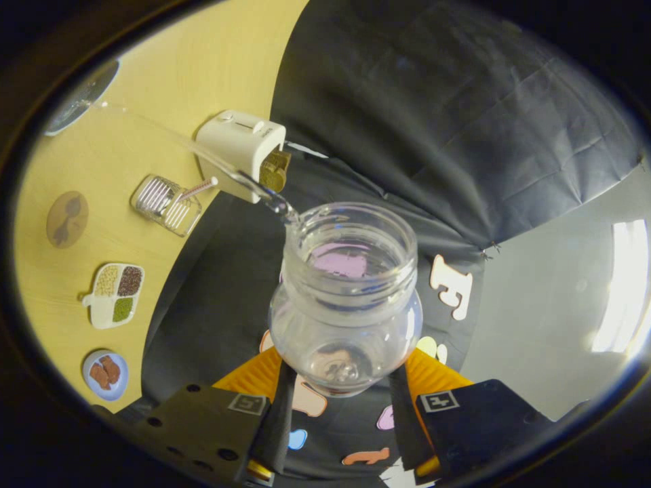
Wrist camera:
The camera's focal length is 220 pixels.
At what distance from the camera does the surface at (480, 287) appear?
0.974 m
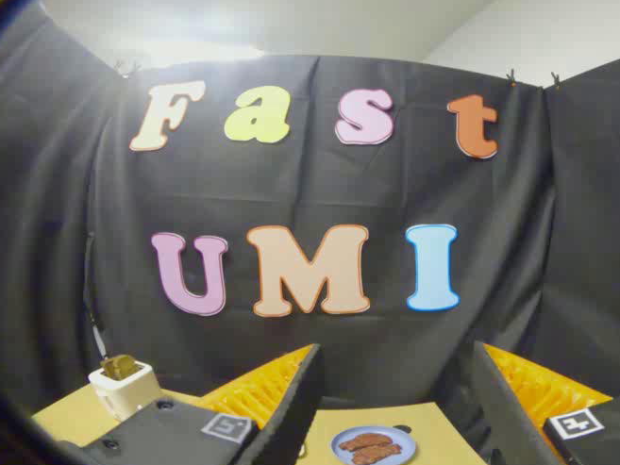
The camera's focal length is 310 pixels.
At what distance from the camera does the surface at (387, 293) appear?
0.872 m
